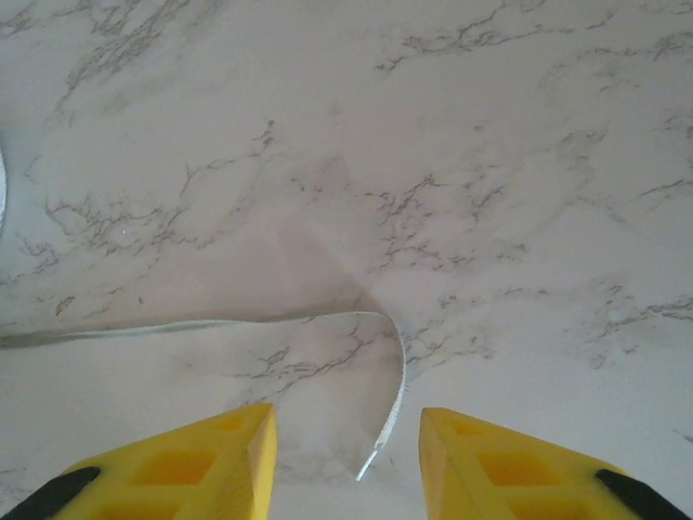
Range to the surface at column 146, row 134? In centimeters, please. 25
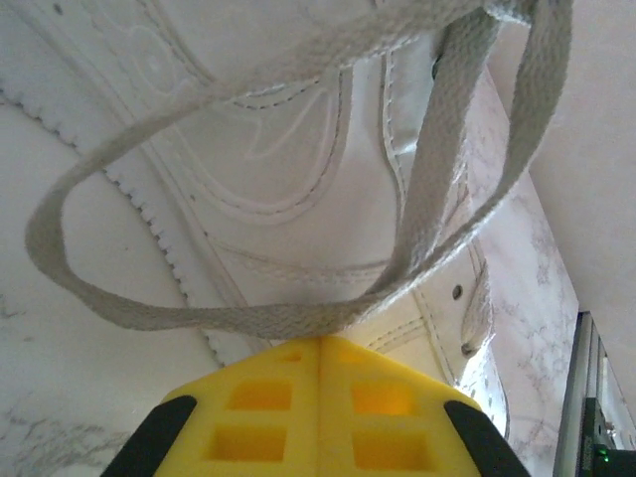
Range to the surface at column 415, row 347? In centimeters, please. 9
